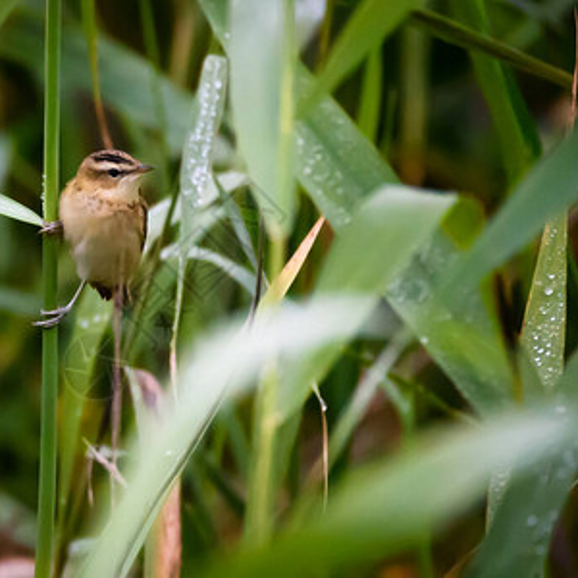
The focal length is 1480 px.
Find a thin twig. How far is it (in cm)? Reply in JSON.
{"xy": [116, 376], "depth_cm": 67.0}
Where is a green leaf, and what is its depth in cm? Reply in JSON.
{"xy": [420, 280], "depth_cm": 63.0}
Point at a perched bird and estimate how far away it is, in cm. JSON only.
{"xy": [103, 224], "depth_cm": 73.6}
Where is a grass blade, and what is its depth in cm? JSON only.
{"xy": [548, 309], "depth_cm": 60.4}
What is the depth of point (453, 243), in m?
0.645
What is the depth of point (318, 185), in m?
0.664
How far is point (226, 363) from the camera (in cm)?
51.7
